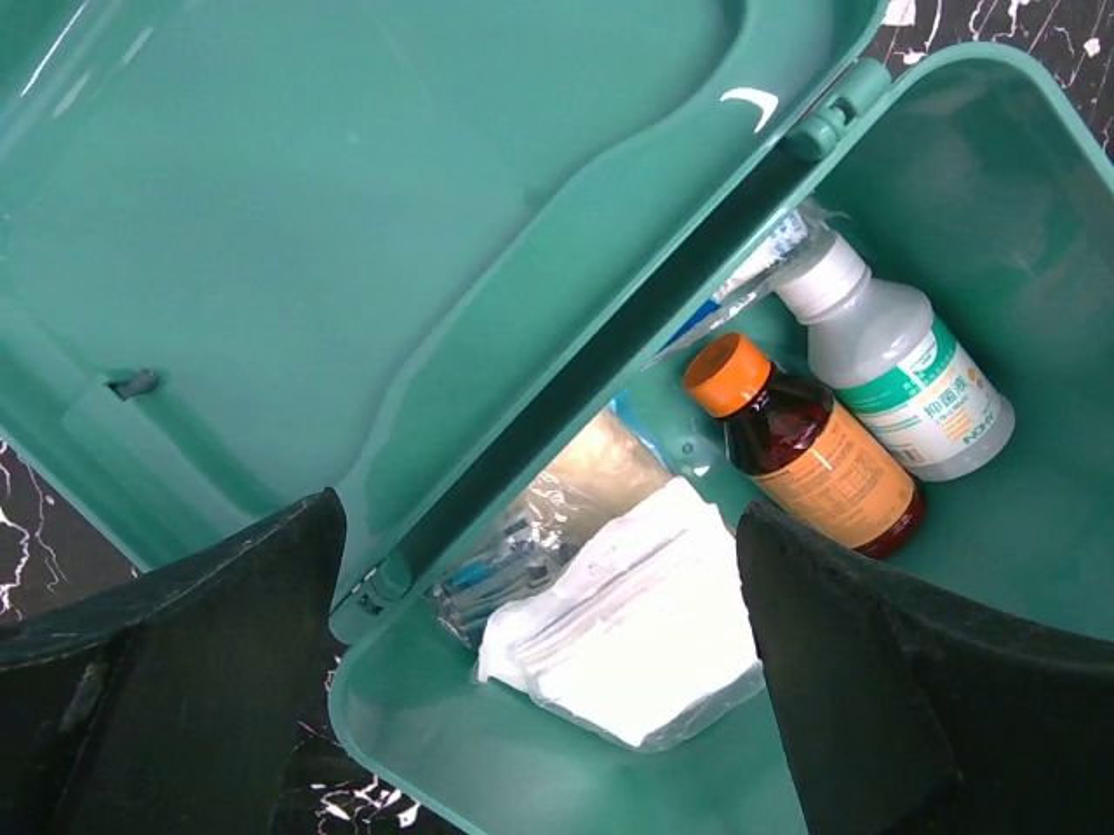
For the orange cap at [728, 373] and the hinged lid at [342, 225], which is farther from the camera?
the orange cap
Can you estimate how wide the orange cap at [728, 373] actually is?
27 millimetres
